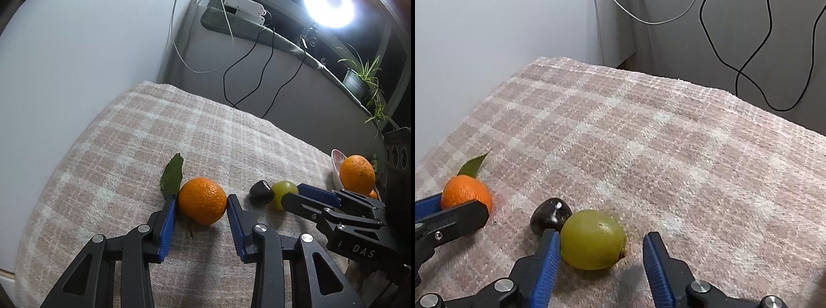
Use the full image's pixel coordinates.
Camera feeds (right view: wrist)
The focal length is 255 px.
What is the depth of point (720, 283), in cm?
11.1
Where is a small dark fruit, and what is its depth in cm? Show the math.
Position in the image: (551, 216)
Edge pixels: (537, 236), (561, 199)
Size in the image = sqrt((561 - 537)**2 + (236 - 199)**2) = 44 px
Real size ~ 2.6 cm
Distance from the camera = focal length * real size / size in the image = 255 * 2.6 / 44 = 15.1 cm
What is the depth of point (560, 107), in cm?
22.8
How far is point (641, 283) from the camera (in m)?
0.122
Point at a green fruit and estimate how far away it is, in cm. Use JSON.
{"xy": [592, 239], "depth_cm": 11.7}
